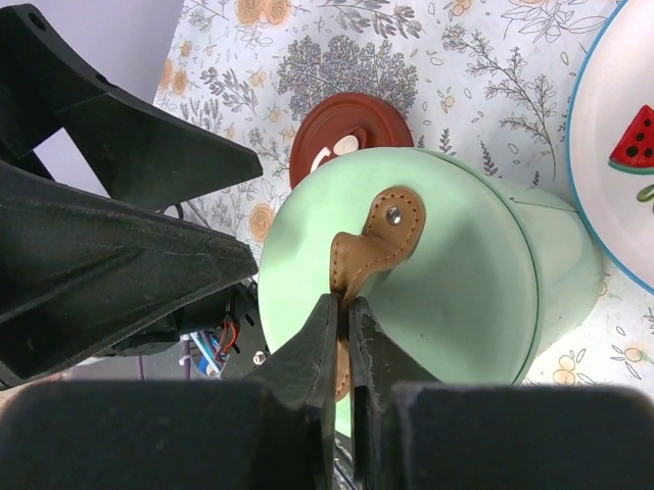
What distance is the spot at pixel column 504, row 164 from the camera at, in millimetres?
286 mm
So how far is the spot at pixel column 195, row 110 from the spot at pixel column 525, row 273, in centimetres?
46.5 cm
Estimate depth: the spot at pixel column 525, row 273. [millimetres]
127 mm
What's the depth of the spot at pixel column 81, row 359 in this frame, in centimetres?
14.5 cm
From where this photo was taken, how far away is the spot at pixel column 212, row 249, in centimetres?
14.2 cm
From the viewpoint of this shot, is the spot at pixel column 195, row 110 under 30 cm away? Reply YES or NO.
NO
